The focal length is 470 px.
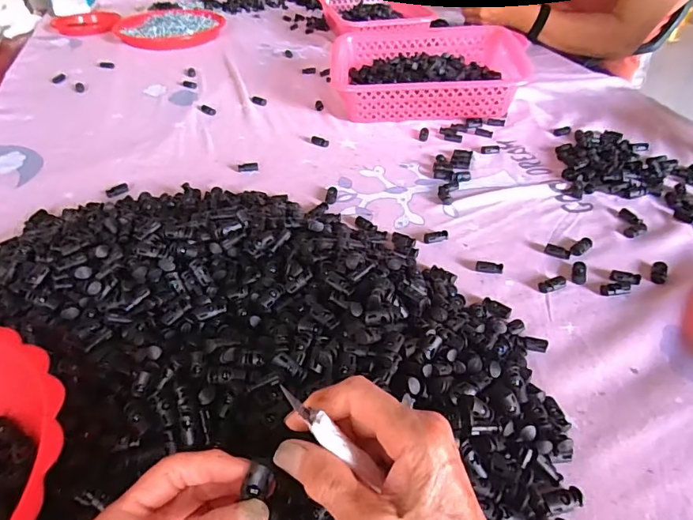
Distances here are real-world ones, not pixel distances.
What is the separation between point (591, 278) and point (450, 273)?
14.6 centimetres

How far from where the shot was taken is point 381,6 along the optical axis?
108.1 cm

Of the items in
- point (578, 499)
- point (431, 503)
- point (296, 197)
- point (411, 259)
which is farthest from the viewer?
point (296, 197)

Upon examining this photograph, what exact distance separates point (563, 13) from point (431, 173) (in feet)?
2.185

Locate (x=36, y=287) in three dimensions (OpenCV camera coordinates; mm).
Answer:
(-270, 24, 409)

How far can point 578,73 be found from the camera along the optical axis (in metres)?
0.942

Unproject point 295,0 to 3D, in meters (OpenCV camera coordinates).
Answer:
(-0.151, -0.776, 1.401)

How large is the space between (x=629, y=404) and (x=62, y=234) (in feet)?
1.756

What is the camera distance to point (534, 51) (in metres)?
1.071

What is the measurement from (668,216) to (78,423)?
65.0cm

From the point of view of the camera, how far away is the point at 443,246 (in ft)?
1.726

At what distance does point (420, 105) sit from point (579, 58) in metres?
0.554

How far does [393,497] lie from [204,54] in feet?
3.358

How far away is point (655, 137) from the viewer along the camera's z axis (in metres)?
0.730

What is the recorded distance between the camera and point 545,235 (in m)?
0.546

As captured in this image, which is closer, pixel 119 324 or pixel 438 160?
pixel 119 324

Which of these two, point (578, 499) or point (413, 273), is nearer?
point (578, 499)

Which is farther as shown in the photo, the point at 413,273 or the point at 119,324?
the point at 413,273

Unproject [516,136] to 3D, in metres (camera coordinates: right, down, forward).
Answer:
(0.265, -0.193, 0.731)

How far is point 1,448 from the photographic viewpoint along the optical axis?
1.065 ft

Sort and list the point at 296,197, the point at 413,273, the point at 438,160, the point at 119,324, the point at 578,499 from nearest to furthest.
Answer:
the point at 578,499 < the point at 119,324 < the point at 413,273 < the point at 296,197 < the point at 438,160

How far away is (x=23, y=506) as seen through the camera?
10.22 inches

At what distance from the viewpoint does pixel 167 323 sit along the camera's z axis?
0.397 meters
